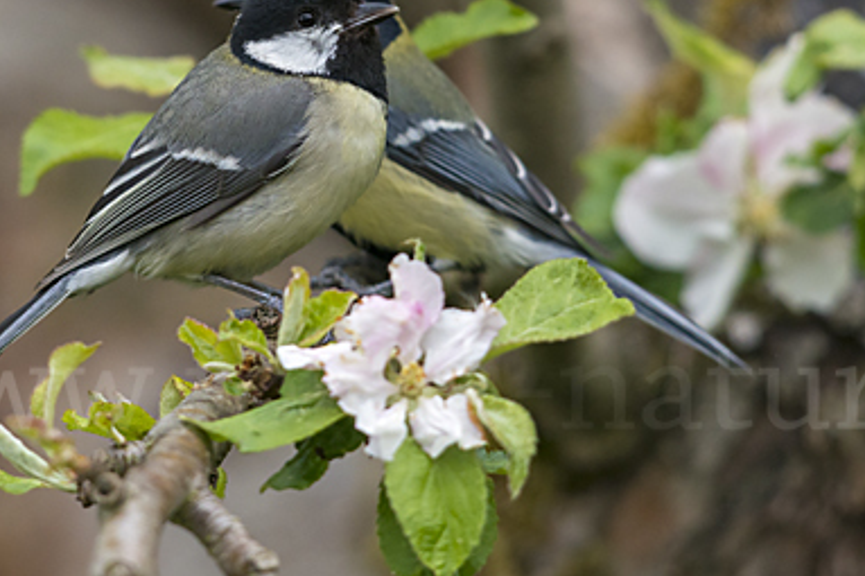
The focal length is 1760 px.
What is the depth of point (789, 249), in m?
0.387
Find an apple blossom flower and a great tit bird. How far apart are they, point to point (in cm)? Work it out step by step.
Apple blossom flower: pixel (741, 202), depth ≈ 38.6 cm
Great tit bird: pixel (459, 175), depth ≈ 34.8 cm
Offset in the image plane ≈ 6.2 cm
Depth offset = 38.6 − 34.8 = 3.8 cm
Distance = √(offset in the image plane² + depth offset²) = √(6.2² + 3.8²) = 7.3 cm
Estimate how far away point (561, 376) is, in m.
0.431
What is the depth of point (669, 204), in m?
0.389
